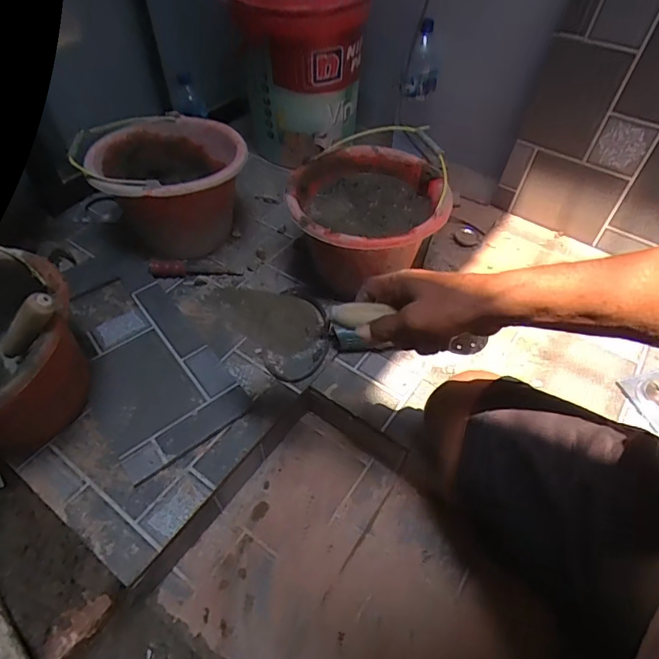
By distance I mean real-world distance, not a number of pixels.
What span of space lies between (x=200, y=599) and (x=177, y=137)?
2.882ft

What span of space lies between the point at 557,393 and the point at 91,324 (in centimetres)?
84.4

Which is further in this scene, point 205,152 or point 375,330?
point 205,152

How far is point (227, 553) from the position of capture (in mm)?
676

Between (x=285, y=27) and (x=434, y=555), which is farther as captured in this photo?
(x=285, y=27)

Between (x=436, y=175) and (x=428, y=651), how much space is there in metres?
0.742

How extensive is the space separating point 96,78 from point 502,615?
1218mm

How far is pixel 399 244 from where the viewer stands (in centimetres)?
72.0

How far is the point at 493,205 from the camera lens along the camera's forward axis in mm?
1092

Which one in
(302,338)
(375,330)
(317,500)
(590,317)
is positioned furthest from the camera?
(317,500)

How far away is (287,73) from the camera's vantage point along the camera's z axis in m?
1.013

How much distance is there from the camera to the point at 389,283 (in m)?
0.457

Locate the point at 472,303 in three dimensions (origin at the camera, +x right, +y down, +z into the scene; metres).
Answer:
(0.123, -0.022, 0.391)

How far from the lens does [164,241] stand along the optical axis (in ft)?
3.043

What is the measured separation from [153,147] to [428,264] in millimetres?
638

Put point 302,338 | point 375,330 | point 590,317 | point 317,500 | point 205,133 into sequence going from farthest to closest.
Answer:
point 205,133, point 317,500, point 302,338, point 375,330, point 590,317

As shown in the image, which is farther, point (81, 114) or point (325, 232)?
point (81, 114)

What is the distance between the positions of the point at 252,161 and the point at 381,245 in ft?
1.863

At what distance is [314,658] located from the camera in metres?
0.602

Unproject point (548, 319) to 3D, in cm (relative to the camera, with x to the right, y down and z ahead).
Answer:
(18.5, -0.8, 38.4)

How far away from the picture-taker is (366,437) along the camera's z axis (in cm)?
74.5

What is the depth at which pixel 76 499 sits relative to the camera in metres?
0.645

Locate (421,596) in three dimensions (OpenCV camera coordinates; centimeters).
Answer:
(12.8, 37.1, 63.2)
